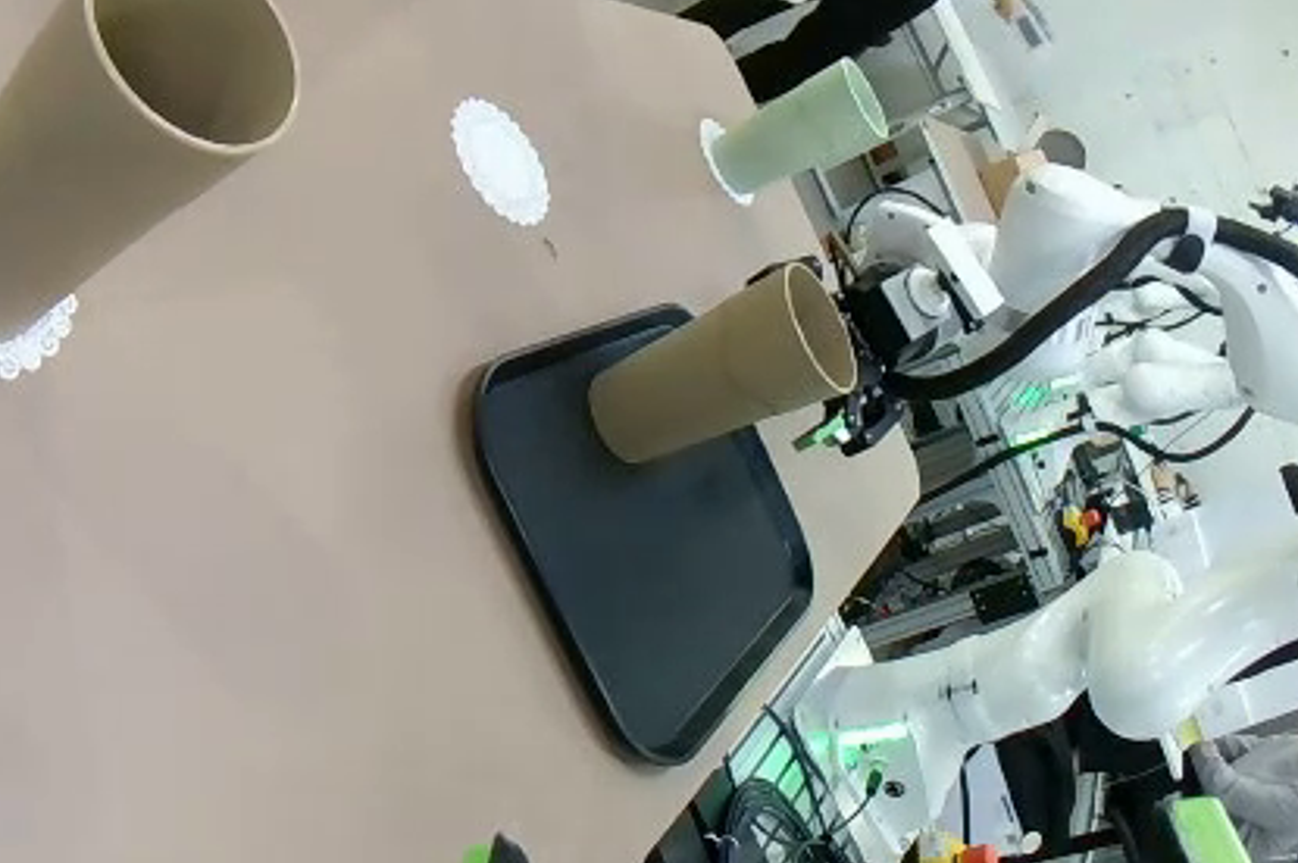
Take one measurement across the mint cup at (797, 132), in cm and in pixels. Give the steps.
True size ≈ 17.2 cm
Opposite edges: (715, 171), (873, 97)
Size in pixels = √((873 - 715)² + (171 - 97)²) = 174 px
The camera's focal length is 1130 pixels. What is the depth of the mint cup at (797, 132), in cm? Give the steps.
Depth = focal length × true size / size in pixels = 1130 × 17.2 / 174 = 111.7 cm
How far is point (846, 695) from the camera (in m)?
1.204
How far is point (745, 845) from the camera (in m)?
0.961
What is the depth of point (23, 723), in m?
0.329
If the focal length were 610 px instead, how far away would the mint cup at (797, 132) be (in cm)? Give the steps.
Depth = focal length × true size / size in pixels = 610 × 17.2 / 174 = 60.3 cm
